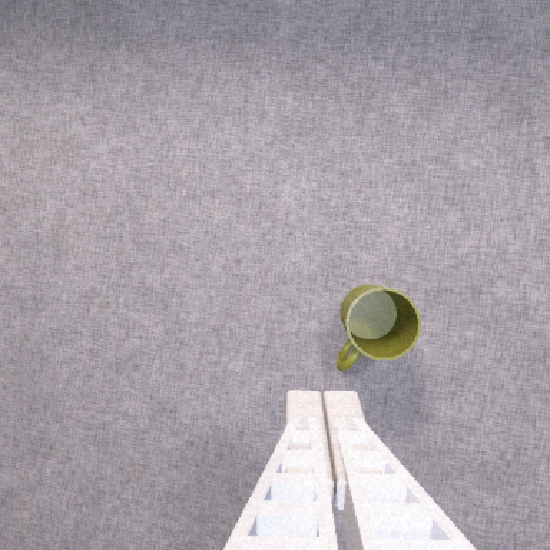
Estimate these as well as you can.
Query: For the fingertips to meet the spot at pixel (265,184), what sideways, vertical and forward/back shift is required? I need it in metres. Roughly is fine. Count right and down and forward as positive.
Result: [-0.04, -0.06, +0.36]
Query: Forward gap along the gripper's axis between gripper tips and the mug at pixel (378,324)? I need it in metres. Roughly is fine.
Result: 0.29
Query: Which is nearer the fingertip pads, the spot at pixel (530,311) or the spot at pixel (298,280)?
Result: spot at pixel (298,280)
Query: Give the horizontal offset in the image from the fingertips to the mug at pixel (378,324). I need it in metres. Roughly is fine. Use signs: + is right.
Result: +0.11
